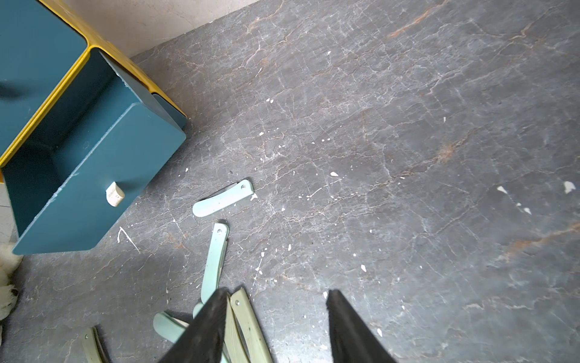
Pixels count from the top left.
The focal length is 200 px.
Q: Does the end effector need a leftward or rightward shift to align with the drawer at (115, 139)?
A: Left
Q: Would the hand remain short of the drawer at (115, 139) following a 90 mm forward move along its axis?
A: Yes
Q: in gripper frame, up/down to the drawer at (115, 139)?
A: 36 mm up
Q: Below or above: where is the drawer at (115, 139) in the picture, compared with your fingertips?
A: Above
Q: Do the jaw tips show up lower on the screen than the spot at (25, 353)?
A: No
